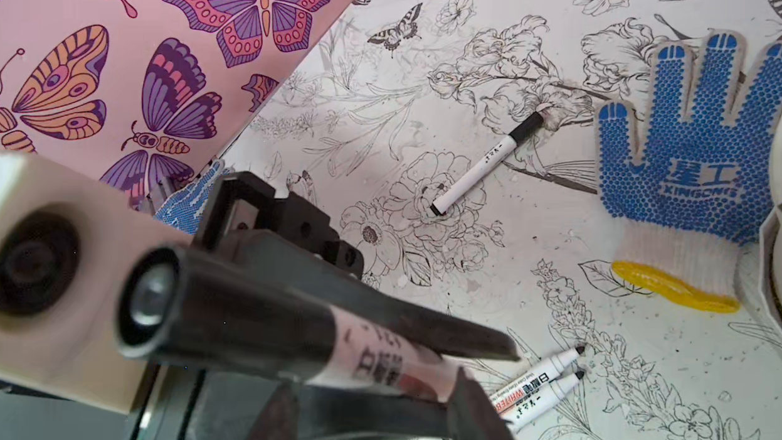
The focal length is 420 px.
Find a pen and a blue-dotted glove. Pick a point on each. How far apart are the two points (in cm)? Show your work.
Pen: pixel (528, 126), depth ≈ 41.2 cm
Blue-dotted glove: pixel (686, 189), depth ≈ 32.5 cm
Offset across the image ≈ 10.4 cm
Depth offset = 41.2 - 32.5 = 8.7 cm
Straight-line distance = √(offset across the image² + depth offset²) = √(10.4² + 8.7²) = 13.6 cm
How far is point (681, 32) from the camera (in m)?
0.386
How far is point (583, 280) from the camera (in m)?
0.338
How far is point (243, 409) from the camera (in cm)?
10.7
